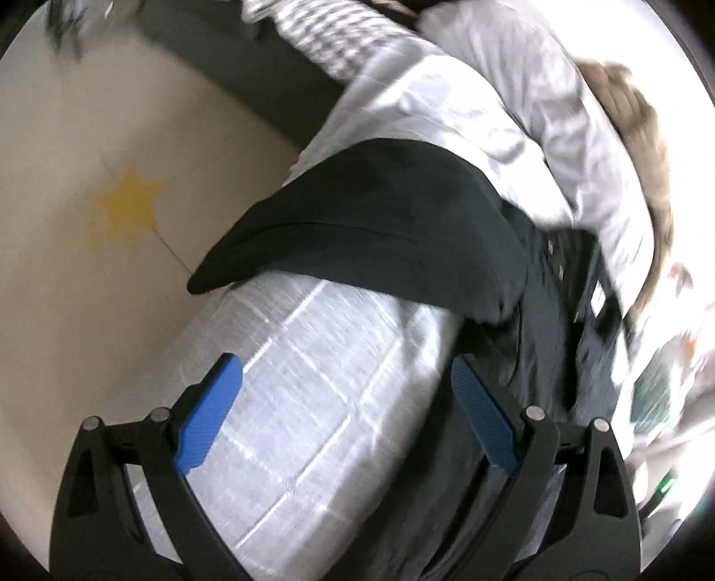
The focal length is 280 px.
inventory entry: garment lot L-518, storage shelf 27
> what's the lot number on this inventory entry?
the lot number is L-518.
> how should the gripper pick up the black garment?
pinch a fold gently and lift slowly
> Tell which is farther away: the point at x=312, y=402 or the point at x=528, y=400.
The more distant is the point at x=528, y=400.
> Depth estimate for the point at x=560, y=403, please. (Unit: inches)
9.1 in, roughly.
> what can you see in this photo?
there's a black garment with a long sleeve, silvery grey fabric with pale lines, a black and white checked cloth, a pale surface with a yellow star-shaped mark, and two black gripper fingers with blue pads.
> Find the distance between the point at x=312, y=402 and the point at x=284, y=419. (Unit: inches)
Estimated: 0.8 in.
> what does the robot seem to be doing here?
it looks like the gripper is reaching in to pick up or sort clothes and fabric.
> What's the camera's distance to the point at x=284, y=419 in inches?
5.5 in or so.
